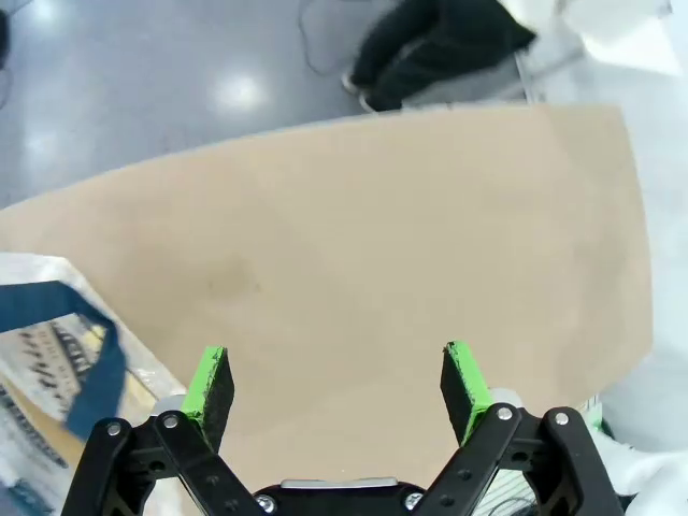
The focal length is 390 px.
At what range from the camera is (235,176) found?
0.464m

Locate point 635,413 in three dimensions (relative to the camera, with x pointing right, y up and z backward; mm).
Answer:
(1172, -601, -1160)

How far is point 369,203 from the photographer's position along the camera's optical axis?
508mm

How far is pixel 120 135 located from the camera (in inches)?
47.44

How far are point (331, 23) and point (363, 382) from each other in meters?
1.434

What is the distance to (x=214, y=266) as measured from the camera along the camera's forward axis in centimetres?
46.2

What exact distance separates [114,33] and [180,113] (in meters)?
0.490

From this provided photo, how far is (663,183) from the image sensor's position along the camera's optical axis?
42.68 inches

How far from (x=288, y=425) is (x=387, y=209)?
1.048ft

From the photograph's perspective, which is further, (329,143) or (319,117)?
(319,117)

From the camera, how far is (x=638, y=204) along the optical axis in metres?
0.666

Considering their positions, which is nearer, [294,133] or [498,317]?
[294,133]

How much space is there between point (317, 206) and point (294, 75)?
3.571 ft

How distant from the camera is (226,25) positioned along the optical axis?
1281 mm

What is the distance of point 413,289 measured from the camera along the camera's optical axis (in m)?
0.528

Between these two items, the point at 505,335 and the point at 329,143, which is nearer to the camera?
the point at 329,143

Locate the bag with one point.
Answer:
[53, 355]

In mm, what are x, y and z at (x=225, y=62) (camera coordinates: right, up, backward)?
(-441, 751, -1290)
